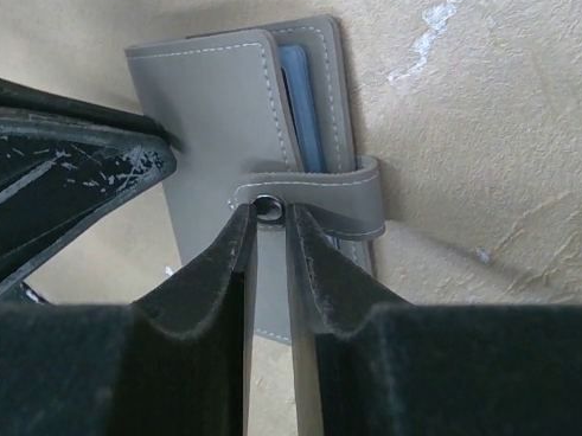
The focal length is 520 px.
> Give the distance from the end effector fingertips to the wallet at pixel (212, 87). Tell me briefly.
approx 41mm
